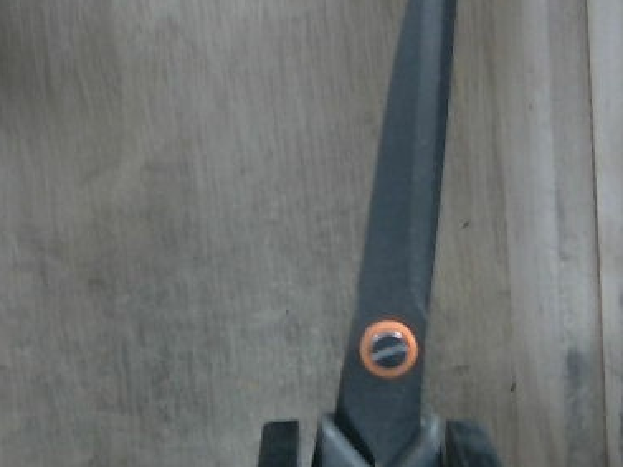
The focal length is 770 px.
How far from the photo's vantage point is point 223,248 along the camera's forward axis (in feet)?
0.685

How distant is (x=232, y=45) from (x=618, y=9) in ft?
0.312

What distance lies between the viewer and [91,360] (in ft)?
0.693

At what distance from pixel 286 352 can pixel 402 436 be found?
0.075 meters

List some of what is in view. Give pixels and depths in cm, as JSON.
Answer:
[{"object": "pale drawer floor", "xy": [114, 210], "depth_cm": 20.5}, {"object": "blade", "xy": [412, 226], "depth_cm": 13.9}]

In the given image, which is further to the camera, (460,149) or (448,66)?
(460,149)

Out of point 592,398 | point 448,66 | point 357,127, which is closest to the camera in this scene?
point 448,66

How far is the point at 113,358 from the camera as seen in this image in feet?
0.695

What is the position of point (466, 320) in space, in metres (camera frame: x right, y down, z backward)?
(0.044, 0.025, -0.219)

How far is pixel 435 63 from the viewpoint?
13.7 centimetres

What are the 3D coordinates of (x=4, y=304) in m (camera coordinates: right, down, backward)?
(-0.082, 0.019, -0.207)

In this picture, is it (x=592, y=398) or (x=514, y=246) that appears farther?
(x=514, y=246)

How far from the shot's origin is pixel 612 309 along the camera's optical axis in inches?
6.97

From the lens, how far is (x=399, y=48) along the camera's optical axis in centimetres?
13.8

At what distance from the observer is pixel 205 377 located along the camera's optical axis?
21.4 centimetres

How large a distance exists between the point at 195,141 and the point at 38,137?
41 millimetres

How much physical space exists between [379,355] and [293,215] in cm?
7.5

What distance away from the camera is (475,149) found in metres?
0.211
